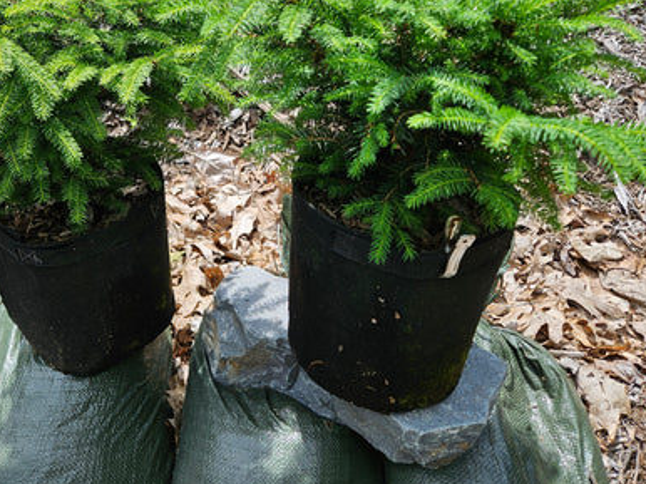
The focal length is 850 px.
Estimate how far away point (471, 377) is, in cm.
90.5
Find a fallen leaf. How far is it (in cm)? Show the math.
Location: (603, 399)
Endpoints: (586, 365), (616, 434)
Apparent size = √((616 − 586)² + (434 − 365)²) = 75 px
Real size ≈ 9.1 cm
Depth = focal length × real size ÷ apparent size = 850 × 9.1 ÷ 75 = 103.1 cm
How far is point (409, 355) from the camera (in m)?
0.816
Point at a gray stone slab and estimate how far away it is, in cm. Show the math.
Location: (275, 367)
Endpoints: (205, 317), (479, 434)
Apparent size = √((479 − 205)² + (434 − 317)²) = 298 px
Real size ≈ 33.2 cm
Depth = focal length × real size ÷ apparent size = 850 × 33.2 ÷ 298 = 94.7 cm
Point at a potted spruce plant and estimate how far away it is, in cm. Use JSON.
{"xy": [67, 113], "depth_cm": 82.0}
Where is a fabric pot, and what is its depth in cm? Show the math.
Location: (382, 314)
Endpoints: (290, 282), (471, 344)
Apparent size = √((471 − 290)² + (344 − 282)²) = 191 px
Real size ≈ 18.3 cm
Depth = focal length × real size ÷ apparent size = 850 × 18.3 ÷ 191 = 81.4 cm
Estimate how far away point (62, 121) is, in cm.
81.3
